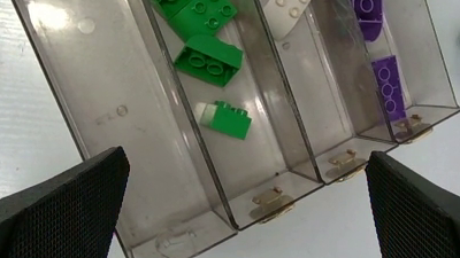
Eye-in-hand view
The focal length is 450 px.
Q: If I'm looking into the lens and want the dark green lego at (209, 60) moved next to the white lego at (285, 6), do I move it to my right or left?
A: left
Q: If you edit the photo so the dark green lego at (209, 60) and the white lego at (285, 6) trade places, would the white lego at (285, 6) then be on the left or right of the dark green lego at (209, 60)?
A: left
